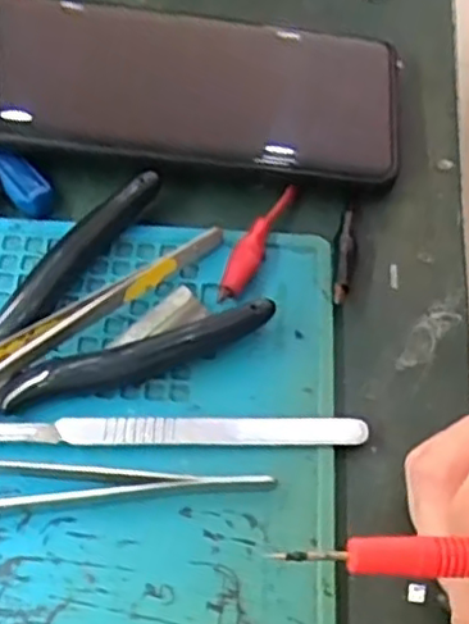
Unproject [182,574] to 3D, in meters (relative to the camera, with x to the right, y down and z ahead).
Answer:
(-0.016, 0.079, 0.230)

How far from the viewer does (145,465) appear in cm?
24.7

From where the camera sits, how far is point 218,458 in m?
0.250

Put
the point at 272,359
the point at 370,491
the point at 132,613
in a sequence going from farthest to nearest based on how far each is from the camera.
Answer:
1. the point at 272,359
2. the point at 370,491
3. the point at 132,613

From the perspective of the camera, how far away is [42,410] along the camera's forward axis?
0.255 meters

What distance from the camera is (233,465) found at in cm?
24.9

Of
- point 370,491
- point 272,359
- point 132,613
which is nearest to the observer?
point 132,613

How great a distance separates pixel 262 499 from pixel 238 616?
3.7 centimetres

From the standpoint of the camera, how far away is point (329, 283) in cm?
28.4

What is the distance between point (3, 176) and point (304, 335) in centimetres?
12.6

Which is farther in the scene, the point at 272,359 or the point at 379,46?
the point at 379,46

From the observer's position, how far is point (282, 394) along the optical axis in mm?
264

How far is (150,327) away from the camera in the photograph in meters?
0.274

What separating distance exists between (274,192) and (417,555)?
0.169 m

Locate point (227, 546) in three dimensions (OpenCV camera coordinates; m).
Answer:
(-0.002, 0.071, 0.235)

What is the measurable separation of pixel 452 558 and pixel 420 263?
138mm

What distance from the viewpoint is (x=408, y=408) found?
0.263 metres

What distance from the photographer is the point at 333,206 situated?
1.010 ft

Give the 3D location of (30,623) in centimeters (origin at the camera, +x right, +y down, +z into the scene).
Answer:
(-5.9, 9.0, 22.1)

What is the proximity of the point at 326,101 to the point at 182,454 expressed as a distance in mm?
154

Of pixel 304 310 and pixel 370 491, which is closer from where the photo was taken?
pixel 370 491

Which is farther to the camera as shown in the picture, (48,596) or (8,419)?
(8,419)

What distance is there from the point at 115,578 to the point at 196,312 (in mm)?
95
